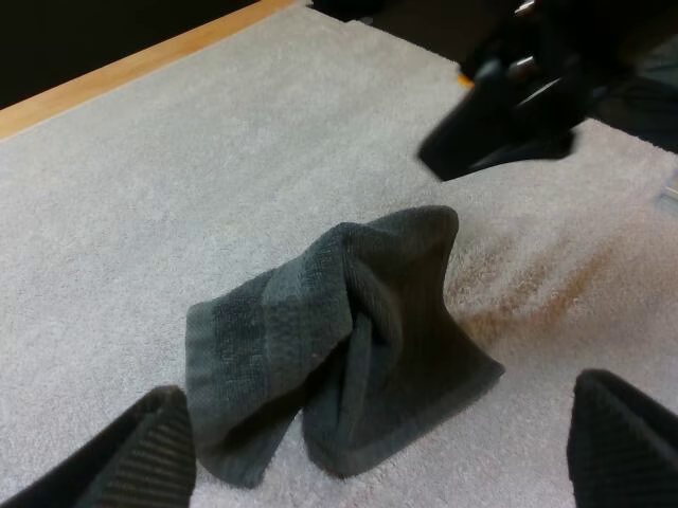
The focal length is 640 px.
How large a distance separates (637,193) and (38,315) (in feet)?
1.72

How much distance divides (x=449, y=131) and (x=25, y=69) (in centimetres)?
59.5

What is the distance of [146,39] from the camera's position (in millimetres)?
793

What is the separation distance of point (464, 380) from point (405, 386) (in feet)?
0.14

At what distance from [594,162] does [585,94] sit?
1.288 ft

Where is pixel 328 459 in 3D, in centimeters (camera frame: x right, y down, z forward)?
(-1.5, 12.4, 41.1)

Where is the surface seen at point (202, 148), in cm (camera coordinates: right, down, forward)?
(-14.7, -11.6, 63.9)

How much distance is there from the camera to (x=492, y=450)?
0.42m

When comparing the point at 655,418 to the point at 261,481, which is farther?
the point at 261,481

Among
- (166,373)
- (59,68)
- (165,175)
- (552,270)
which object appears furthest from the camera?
(59,68)

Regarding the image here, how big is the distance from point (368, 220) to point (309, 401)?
0.640 feet

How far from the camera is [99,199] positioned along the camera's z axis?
1.909ft

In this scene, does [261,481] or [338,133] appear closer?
[261,481]

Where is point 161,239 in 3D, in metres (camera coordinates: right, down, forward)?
(-0.161, -0.022, 0.548)

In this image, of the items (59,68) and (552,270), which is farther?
(59,68)

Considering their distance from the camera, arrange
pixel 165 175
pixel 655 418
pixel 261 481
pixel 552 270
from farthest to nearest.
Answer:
pixel 165 175 > pixel 552 270 > pixel 261 481 > pixel 655 418

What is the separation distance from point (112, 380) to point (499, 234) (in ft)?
1.09

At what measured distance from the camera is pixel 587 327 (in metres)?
0.49

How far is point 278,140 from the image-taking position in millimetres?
652

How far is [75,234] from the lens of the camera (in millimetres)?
550

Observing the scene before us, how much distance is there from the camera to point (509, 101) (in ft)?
0.93

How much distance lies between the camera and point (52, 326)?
0.48 m

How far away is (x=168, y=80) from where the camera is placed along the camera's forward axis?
72.4 centimetres
